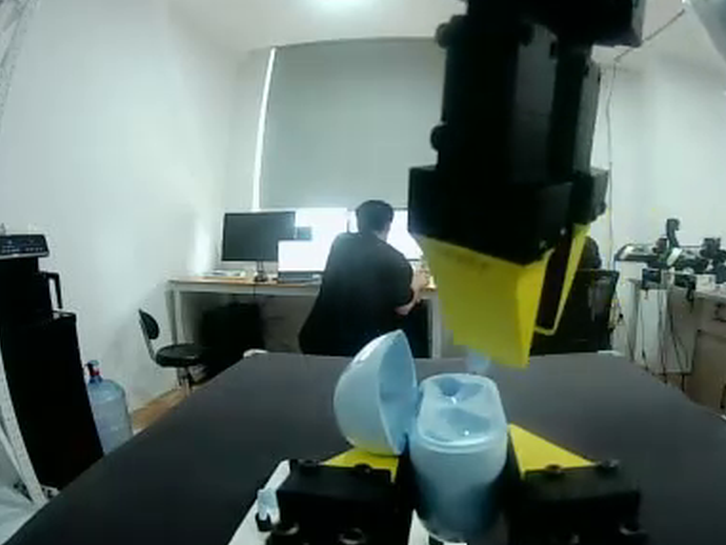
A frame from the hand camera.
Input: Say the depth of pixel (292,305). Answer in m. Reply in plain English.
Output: In this image, the depth of pixel (292,305) is roughly 2.85 m.
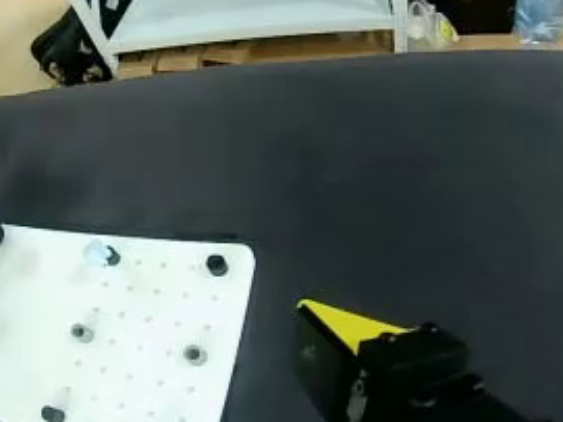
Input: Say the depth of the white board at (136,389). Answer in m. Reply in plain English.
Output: In this image, the depth of the white board at (136,389) is roughly 0.25 m.
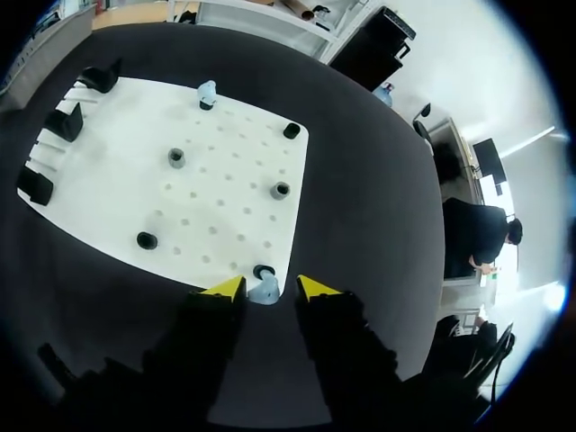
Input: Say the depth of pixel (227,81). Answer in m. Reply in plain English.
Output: In this image, the depth of pixel (227,81) is roughly 0.17 m.
